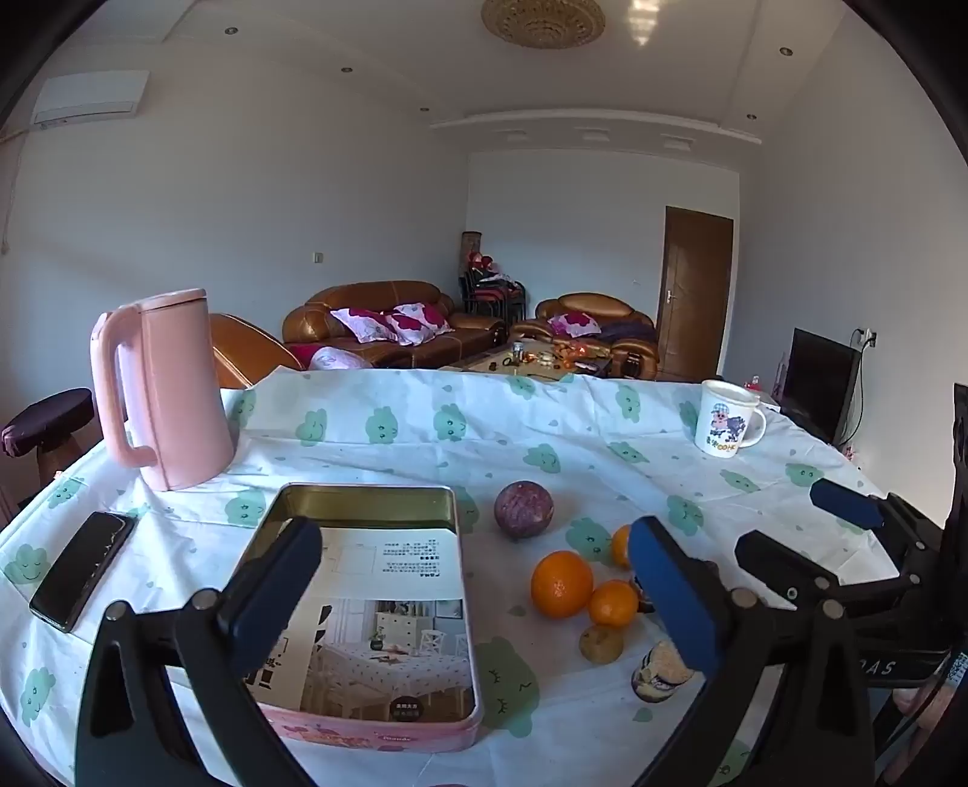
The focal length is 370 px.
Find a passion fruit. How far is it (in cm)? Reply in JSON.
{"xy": [524, 509], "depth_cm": 29.5}
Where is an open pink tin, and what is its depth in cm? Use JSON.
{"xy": [363, 606], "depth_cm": 22.7}
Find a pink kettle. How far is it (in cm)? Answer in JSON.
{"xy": [164, 388], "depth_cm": 29.2}
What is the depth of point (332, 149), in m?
2.388
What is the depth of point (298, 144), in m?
2.090
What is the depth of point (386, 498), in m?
0.301
